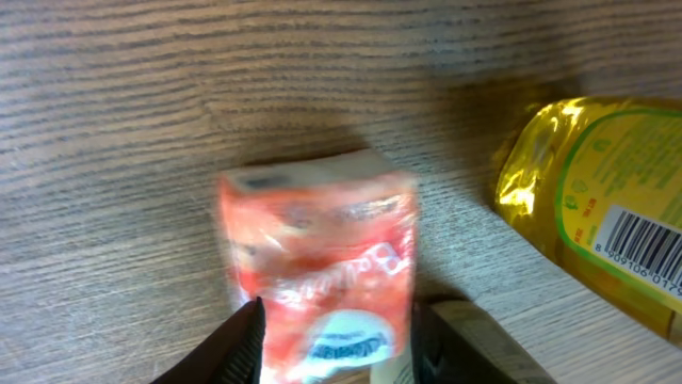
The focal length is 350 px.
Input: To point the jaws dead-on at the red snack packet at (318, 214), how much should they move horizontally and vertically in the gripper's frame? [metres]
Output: Left by 0.006m / up by 0.022m
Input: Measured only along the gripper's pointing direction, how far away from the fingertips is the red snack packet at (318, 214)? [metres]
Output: Approximately 0.018m
